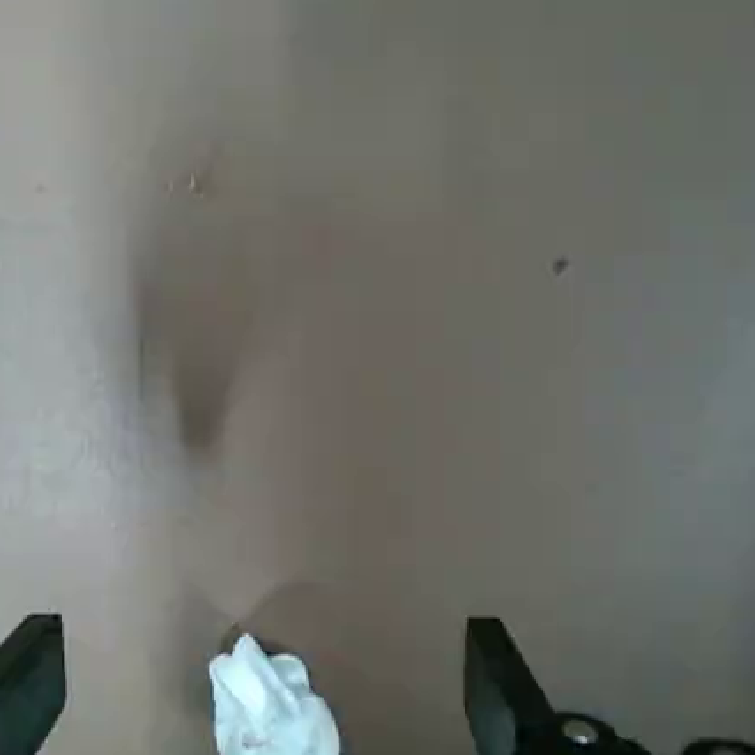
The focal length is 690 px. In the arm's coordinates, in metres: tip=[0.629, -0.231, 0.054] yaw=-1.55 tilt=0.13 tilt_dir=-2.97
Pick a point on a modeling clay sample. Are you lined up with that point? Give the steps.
Modeling clay sample: at (273, 720)
Where the gripper would land: (277, 531)
Error right in the image ≈ -0.001 m
Error up in the image ≈ -0.056 m
Image right, in the arm's axes = (cos(yaw), sin(yaw)) = (cos(-1.55), sin(-1.55)) = (0.021, -1.000)
Image up, in the arm's axes = (-sin(yaw), cos(yaw)) = (1.000, 0.021)
Move = error right × image right + error up × image up = -0.001 × (0.021, -1.000) + (-0.056) × (1.000, 0.021) = (-0.056, 0.000) m
New position = tip + move = (0.629, -0.231) + (-0.056, 0.000) = (0.573, -0.231) m
Length of the move = √((-0.056)² + 0.000²) = 0.056 m
Lined up (within 0.02 m)? 0.056 ≥ 0.02, so no
